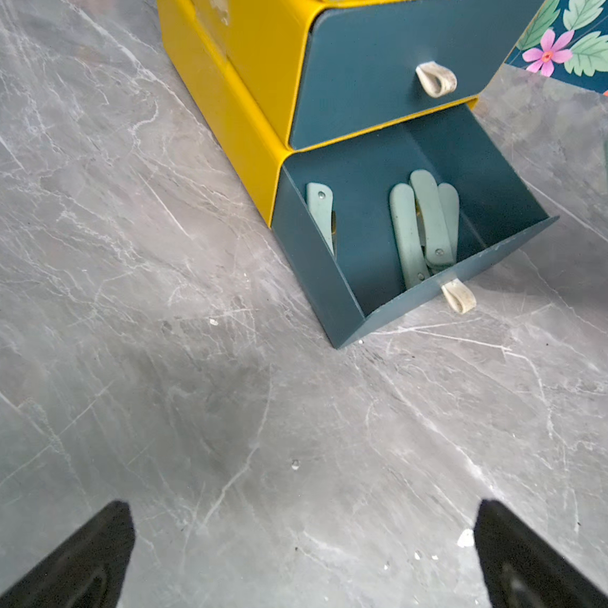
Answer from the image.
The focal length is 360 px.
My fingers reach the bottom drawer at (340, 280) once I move seventeen millimetres right, ten millimetres up and one hundred thirty-eight millimetres forward.
